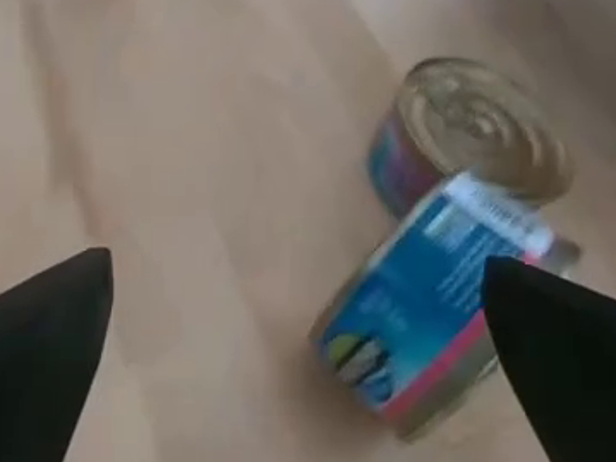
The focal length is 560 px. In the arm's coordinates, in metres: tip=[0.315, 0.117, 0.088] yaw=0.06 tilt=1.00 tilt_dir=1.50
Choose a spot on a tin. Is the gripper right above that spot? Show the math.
Tin: at (400, 337)
Spot straight below the gripper: (223, 404)
Offset right in the picture ≈ 0.043 m
Offset up in the picture ≈ 0.007 m
Picture right, in the arm's axes = (cos(yaw), sin(yaw)) = (cos(0.06), sin(0.06)) = (0.998, 0.060)
Picture up, in the arm's axes = (-sin(yaw), cos(yaw)) = (-0.060, 0.998)
Move = offset right * picture right + offset up * picture up = 0.043 * (0.998, 0.060) + 0.007 * (-0.060, 0.998) = (0.042, 0.010) m
New position = tip + move = (0.315, 0.117) + (0.042, 0.010) = (0.357, 0.127) m
Length of the move = sqrt(0.042^2 + 0.010^2) = 0.043 m
Lined up (within 0.02 m)? 0.043 >= 0.02, so no
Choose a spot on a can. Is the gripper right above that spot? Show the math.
Can: at (465, 122)
Spot straight below the gripper: (223, 404)
Offset right in the picture ≈ 0.103 m
Offset up in the picture ≈ 0.121 m
Picture right, in the arm's axes = (cos(yaw), sin(yaw)) = (cos(0.06), sin(0.06)) = (0.998, 0.060)
Picture up, in the arm's axes = (-sin(yaw), cos(yaw)) = (-0.060, 0.998)
Move = offset right * picture right + offset up * picture up = 0.103 * (0.998, 0.060) + 0.121 * (-0.060, 0.998) = (0.096, 0.127) m
New position = tip + move = (0.315, 0.117) + (0.096, 0.127) = (0.411, 0.244) m
Length of the move = sqrt(0.096^2 + 0.127^2) = 0.159 m
Lined up (within 0.02 m)? 0.159 >= 0.02, so no
